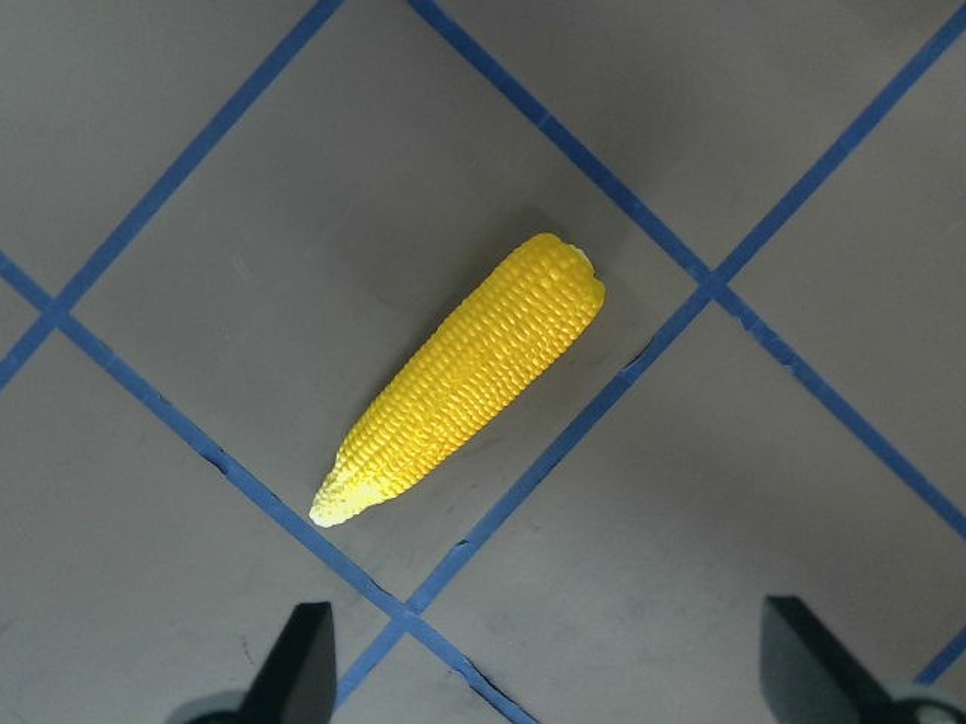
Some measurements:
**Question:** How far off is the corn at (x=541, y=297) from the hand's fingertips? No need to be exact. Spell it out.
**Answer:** Eighteen centimetres

